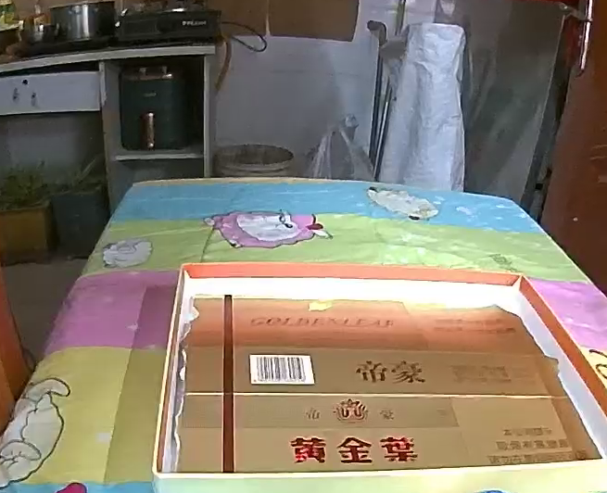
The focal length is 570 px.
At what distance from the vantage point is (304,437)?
1.078ft

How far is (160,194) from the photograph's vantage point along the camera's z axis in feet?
2.339

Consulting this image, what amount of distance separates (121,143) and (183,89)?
275 millimetres

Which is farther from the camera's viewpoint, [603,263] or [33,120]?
[33,120]

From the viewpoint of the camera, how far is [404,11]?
213.9cm

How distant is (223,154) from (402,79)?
81.5cm

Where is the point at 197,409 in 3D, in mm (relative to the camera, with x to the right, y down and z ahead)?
(-66, 101, 341)

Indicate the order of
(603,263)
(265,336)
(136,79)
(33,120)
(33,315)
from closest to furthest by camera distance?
(265,336), (603,263), (33,315), (136,79), (33,120)

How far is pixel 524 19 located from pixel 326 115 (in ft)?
2.981

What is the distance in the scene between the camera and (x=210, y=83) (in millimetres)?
1742

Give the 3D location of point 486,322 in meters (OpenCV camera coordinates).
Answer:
(0.158, 0.059, 0.470)

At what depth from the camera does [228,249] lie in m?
0.568

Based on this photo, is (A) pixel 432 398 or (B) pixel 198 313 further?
(B) pixel 198 313

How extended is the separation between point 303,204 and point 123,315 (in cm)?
31.2

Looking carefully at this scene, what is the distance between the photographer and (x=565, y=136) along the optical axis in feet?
3.945

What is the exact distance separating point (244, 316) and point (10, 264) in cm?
173.9

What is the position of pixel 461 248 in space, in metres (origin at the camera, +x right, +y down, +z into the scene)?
(0.175, -0.003, 0.619)

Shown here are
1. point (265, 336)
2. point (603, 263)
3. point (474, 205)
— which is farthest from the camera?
point (603, 263)

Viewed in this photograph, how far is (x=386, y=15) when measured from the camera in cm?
214.9

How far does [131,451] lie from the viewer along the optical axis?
0.308 m

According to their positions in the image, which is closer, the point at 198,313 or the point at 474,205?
the point at 198,313

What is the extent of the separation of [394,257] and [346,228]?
79 millimetres

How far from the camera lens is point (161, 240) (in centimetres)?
58.4
